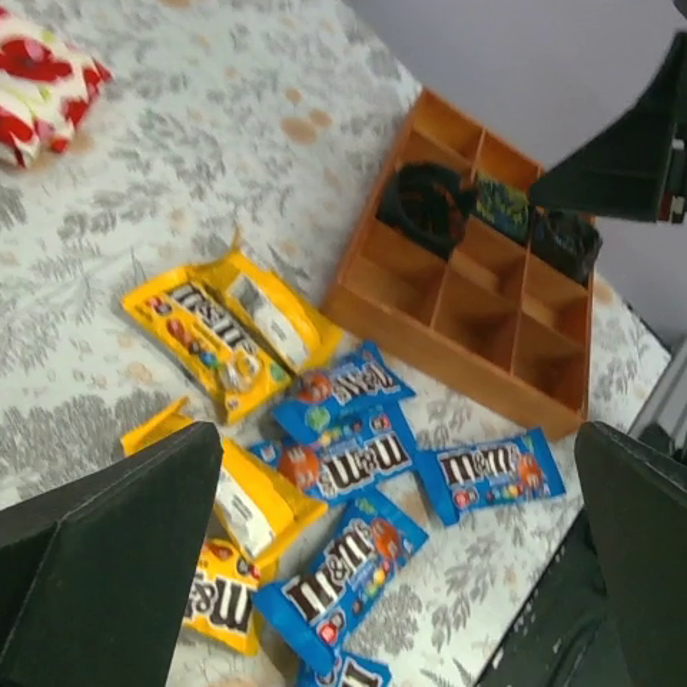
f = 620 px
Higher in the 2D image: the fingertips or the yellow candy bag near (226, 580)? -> In the 2D image, the fingertips appear higher than the yellow candy bag near (226, 580).
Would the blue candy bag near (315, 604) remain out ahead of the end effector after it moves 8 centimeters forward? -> No
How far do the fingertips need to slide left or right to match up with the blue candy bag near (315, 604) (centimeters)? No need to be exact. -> Looks like 6 centimeters left.
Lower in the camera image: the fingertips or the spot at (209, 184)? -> The fingertips are lower in the camera image.
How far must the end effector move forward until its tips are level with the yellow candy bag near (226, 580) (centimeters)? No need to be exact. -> The yellow candy bag near (226, 580) is 5 centimeters ahead.
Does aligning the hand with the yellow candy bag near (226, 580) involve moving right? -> No
